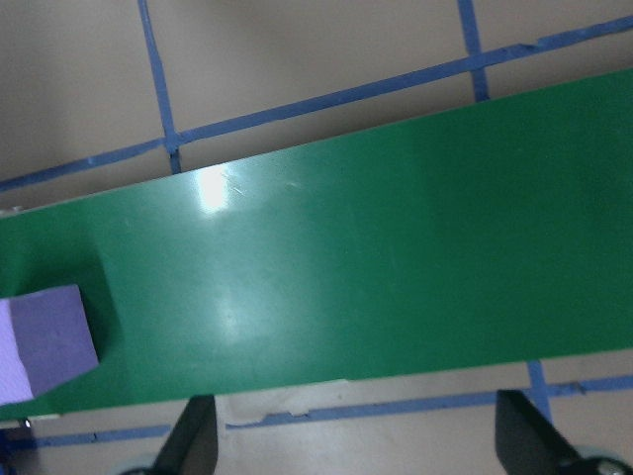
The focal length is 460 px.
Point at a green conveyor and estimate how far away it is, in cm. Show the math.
Position in the image: (460, 237)
Edges: (304, 145), (332, 378)
Apparent span = √((332 - 304)² + (378 - 145)²) = 235 px
Real span ≈ 15.0 cm
Distance = focal length × real span / apparent span = 460 × 15.0 / 235 = 29.4 cm
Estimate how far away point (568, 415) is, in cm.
33.2
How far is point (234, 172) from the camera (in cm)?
29.7
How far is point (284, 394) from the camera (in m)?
0.38
